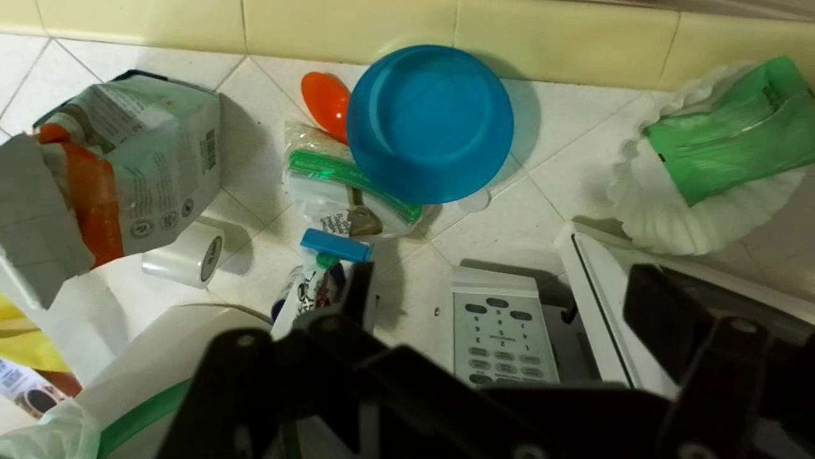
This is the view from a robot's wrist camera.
> i wonder if the blue bowl at 430,123 is wider than 9 cm
1: Yes 2: No
1
> How much is the distance from the orange spoon at 326,102 to the white bowl at 675,220?
1: 62 cm 2: 127 cm 3: 14 cm 4: 30 cm
4
